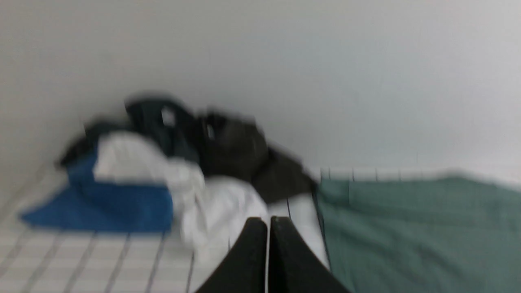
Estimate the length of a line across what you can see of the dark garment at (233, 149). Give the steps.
Physical size ≈ 25.3 cm
Opposite edges: (186, 128), (313, 186)
Size in the image = √((313 − 186)² + (186 − 128)²) = 140 px
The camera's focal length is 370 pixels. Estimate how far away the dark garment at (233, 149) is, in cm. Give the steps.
Depth = focal length × physical size ÷ size in the image = 370 × 25.3 ÷ 140 = 66.9 cm
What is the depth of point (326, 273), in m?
0.083
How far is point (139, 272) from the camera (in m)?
0.488
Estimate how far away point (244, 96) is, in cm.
67.7
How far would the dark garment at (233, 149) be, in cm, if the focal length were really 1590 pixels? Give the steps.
Depth = focal length × physical size ÷ size in the image = 1590 × 25.3 ÷ 140 = 287.3 cm
